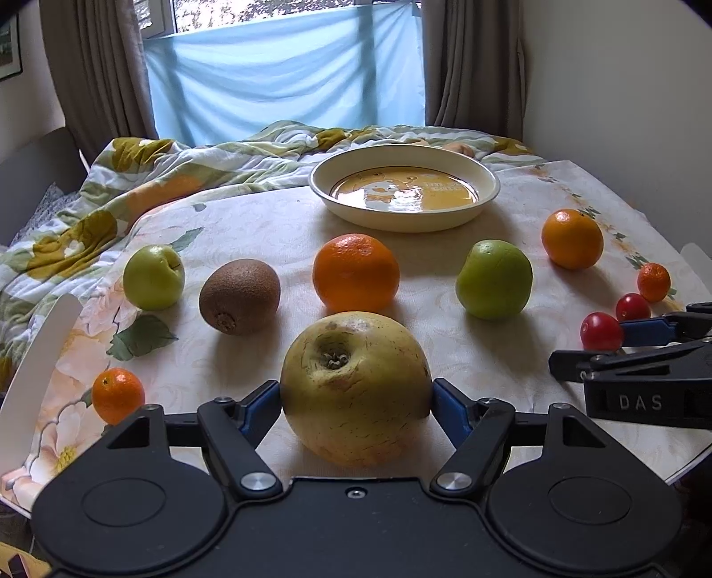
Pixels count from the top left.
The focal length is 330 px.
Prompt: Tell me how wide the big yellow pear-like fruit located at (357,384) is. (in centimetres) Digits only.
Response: 6.3

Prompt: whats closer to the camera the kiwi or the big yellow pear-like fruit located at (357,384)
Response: big yellow pear-like fruit

